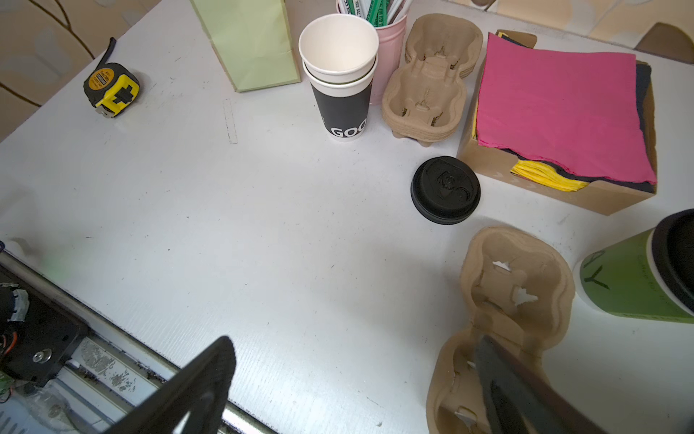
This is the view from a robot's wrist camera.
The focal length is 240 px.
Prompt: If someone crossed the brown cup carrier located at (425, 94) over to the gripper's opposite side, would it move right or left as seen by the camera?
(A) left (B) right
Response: A

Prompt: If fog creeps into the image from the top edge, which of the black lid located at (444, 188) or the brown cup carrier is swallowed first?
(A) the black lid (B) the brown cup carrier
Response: B

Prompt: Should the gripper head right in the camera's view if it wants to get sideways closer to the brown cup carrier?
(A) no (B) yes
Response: B

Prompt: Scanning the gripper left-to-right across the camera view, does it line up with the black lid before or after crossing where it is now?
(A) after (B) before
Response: A

